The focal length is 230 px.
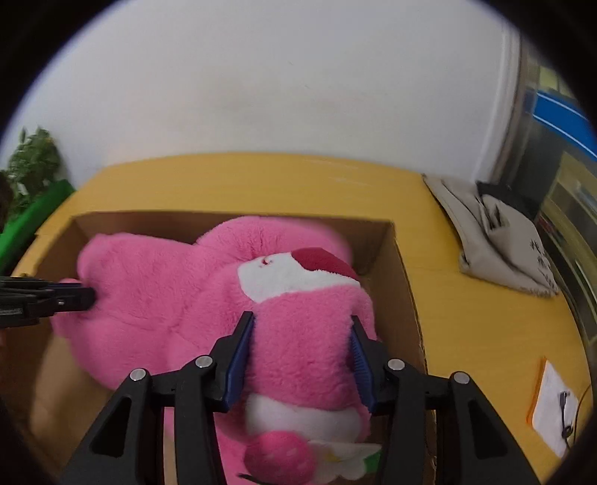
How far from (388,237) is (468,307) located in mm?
173

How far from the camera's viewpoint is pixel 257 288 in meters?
0.13

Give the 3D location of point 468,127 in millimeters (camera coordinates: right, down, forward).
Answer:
(512, -399, 474)

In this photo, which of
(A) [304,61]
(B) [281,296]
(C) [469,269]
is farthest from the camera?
(A) [304,61]

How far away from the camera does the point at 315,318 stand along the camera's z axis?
0.11m

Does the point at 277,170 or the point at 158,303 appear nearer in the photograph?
the point at 158,303

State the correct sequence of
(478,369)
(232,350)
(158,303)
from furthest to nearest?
(478,369)
(158,303)
(232,350)

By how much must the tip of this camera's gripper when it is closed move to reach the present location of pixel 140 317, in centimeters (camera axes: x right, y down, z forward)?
(-11.9, 0.7, 0.7)

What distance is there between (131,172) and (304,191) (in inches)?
22.16

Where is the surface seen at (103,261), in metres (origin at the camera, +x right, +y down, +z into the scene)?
(-0.169, 0.003, 0.144)

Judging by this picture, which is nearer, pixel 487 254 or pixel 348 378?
pixel 348 378

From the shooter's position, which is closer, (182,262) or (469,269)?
(182,262)

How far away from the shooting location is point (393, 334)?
0.612 ft

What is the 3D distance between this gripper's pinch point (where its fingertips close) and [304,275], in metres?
0.03

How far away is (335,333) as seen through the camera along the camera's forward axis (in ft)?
0.33

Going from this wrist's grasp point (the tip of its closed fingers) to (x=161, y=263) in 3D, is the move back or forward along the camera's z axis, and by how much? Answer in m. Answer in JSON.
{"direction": "forward", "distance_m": 0.025}

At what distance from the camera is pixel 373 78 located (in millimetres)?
438

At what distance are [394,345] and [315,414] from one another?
0.13 metres

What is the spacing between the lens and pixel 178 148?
60.0 cm

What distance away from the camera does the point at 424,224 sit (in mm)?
388

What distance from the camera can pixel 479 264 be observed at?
11.57 inches

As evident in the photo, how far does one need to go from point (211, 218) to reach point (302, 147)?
0.47 meters

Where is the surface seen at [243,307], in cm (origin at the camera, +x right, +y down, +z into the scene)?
(-3.1, 2.7, 12.1)

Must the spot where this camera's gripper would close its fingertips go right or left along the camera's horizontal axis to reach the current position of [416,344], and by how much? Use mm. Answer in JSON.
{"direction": "right", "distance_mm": 85}

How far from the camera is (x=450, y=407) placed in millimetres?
52

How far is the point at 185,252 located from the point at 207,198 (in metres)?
0.29

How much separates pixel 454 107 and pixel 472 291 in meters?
0.55
